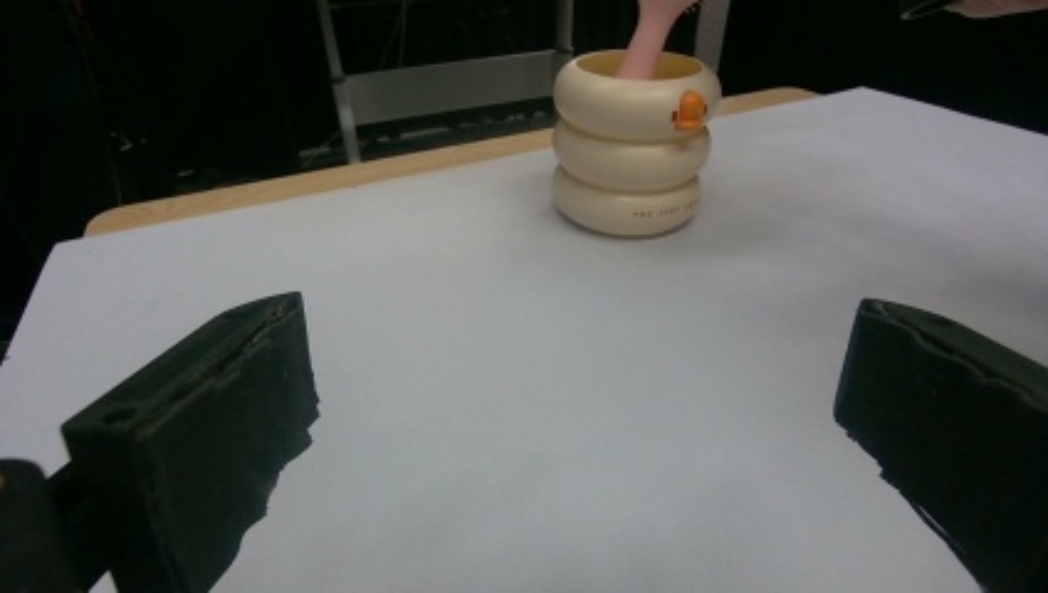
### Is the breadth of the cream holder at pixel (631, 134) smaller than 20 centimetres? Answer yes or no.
Yes.

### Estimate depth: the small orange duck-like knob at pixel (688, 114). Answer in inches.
~11.9 inches.

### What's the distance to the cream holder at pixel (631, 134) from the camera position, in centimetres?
~31.2 centimetres.

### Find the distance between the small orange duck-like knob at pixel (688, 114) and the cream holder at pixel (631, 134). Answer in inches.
~1.3 inches.

